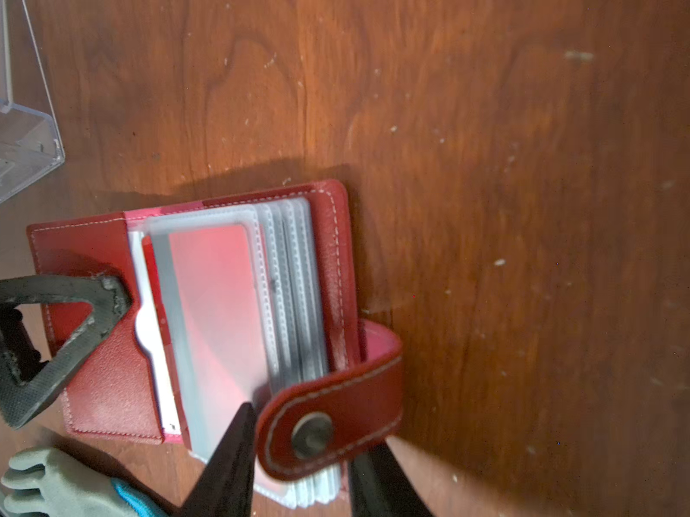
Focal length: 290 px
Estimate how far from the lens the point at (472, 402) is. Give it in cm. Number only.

9

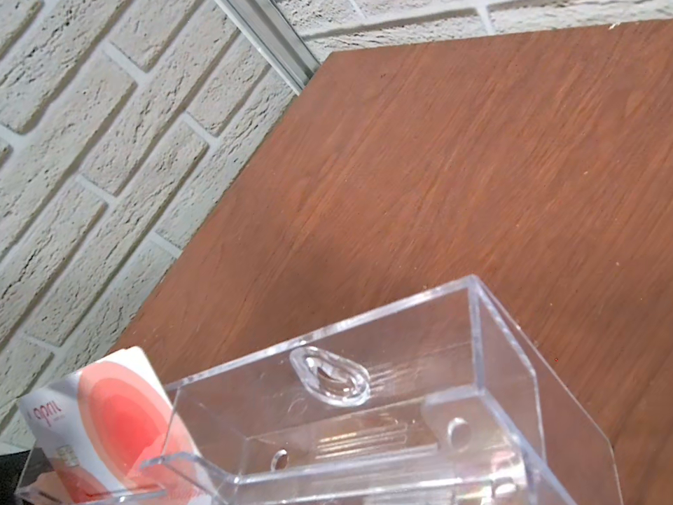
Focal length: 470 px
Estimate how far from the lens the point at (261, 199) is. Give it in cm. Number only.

44

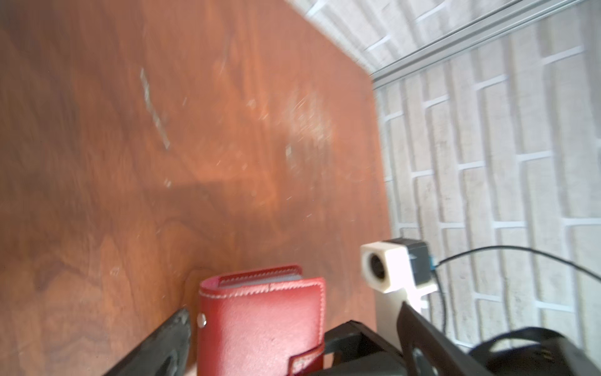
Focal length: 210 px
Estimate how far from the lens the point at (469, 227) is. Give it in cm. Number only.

47

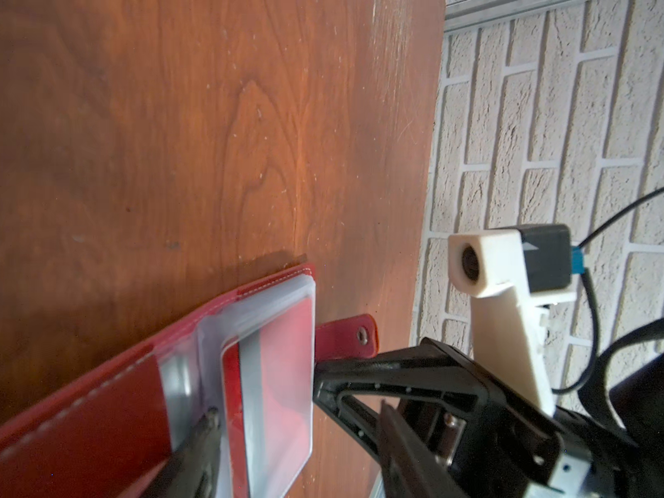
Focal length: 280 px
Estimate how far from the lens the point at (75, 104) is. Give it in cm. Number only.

6

